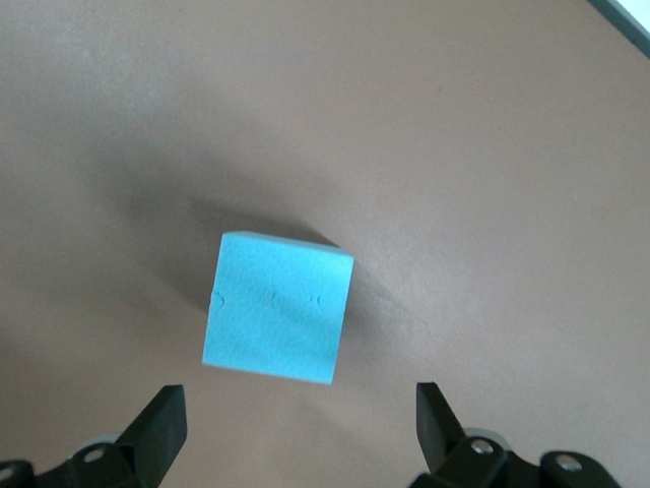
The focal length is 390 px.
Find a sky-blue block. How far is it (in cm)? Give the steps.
Pixel: (278, 299)
Opposite edges: (211, 295), (342, 318)
Apparent size = √((342 − 211)² + (318 − 295)²) = 133 px
True size ≈ 5.8 cm
Depth = focal length × true size / apparent size = 390 × 5.8 / 133 = 17.0 cm
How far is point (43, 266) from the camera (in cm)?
22.4
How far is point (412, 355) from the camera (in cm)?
24.1
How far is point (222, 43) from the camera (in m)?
0.23
